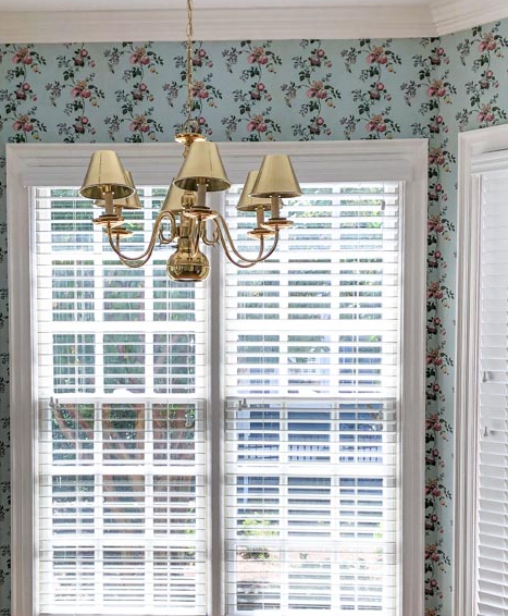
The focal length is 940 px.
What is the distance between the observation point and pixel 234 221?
4.23 metres

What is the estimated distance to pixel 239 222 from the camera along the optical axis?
14.0 feet

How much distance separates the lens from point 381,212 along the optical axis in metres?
4.19

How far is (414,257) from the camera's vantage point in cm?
416

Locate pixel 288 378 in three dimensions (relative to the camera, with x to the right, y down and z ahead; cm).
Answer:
(15, 31, 415)

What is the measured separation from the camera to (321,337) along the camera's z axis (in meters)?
4.16

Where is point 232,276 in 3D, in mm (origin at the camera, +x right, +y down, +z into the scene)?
(-98, -134, 4157)

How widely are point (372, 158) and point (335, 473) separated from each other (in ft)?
4.54

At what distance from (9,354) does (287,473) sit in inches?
53.3

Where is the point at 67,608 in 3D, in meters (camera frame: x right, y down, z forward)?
(-0.83, 1.35, 4.08)

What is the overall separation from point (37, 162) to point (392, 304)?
1680mm

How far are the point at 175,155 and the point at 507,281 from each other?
151cm

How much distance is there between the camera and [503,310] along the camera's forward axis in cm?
395

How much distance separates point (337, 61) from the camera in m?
4.23

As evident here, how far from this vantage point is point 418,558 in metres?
4.10

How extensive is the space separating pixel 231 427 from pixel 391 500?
2.54 ft

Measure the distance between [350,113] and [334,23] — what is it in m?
0.39

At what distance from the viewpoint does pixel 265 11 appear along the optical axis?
4175 millimetres
